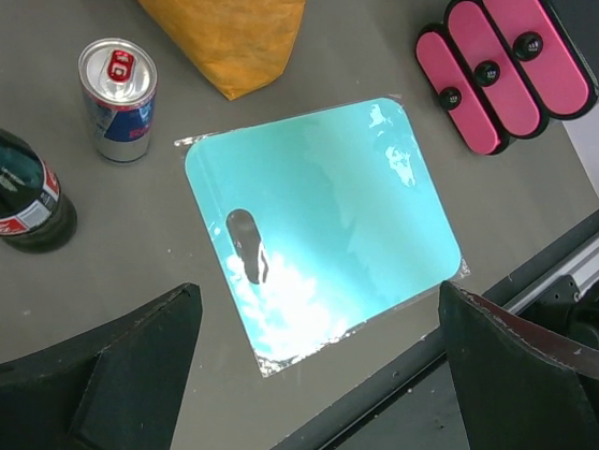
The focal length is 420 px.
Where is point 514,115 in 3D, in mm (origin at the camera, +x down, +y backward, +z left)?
(-136, -512, -268)

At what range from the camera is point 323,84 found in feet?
1.731

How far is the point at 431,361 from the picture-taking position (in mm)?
519

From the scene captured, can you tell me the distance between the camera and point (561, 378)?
6.9 cm

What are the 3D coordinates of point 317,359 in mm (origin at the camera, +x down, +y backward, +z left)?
(147, -456, -20)

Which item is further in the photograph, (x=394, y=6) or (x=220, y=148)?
(x=394, y=6)

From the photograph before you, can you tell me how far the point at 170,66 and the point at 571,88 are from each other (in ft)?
1.434

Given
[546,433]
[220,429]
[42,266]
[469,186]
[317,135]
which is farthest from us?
[469,186]

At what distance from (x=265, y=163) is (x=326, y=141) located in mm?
86

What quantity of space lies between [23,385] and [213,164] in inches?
15.95

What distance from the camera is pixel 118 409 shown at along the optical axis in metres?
0.091

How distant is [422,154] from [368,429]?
35.2cm

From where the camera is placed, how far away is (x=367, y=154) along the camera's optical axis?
0.530 meters

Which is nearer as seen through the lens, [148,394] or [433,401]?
[148,394]

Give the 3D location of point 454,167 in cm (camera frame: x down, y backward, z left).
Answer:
(-8.1, -57.9, -21.7)

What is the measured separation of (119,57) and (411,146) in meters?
0.375

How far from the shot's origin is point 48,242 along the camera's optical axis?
1.182 feet

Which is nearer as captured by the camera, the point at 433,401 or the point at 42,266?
the point at 42,266

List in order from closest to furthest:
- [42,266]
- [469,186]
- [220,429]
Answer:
[42,266], [220,429], [469,186]

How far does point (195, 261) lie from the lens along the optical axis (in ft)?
1.410

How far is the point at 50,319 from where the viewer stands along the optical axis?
1.231 ft

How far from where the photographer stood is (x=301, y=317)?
458 mm

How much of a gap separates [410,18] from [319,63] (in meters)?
0.180
